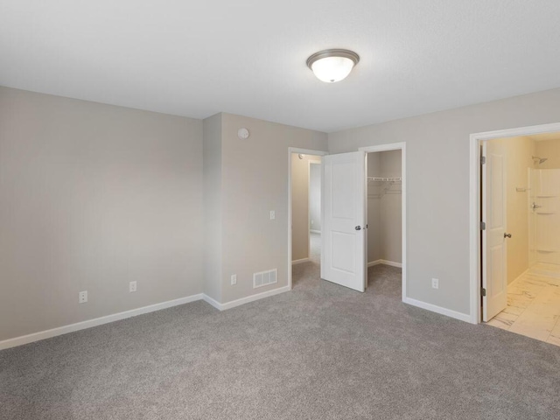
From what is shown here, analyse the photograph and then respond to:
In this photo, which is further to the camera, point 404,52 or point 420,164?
point 420,164

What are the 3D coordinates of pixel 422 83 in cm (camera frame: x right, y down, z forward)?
(129, -115, 263)

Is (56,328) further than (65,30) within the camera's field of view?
Yes

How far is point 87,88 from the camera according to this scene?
2.76 meters

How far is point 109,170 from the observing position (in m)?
3.25

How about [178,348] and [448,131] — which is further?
[448,131]

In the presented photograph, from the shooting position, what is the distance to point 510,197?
164 inches

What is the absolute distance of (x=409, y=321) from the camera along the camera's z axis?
10.8ft

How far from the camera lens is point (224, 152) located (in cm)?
361

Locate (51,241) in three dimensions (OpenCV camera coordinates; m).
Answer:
(-2.30, 0.31, 2.92)

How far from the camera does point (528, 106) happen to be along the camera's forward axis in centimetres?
285

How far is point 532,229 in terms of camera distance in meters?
5.20

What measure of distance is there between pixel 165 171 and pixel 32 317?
199cm

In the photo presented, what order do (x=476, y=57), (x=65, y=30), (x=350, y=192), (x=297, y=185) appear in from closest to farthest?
(x=65, y=30)
(x=476, y=57)
(x=350, y=192)
(x=297, y=185)

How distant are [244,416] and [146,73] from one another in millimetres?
2688

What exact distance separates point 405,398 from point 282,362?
97 cm

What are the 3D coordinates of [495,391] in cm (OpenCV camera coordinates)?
(157, 133, 212)

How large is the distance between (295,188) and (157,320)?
3.82 m

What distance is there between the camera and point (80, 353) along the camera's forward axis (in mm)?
2648

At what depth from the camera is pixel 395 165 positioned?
5.76 metres

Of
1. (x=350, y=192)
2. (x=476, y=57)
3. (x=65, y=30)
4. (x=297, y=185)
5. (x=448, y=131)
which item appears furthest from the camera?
(x=297, y=185)

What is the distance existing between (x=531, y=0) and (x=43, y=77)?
137 inches

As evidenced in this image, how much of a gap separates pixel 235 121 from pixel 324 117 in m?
1.16
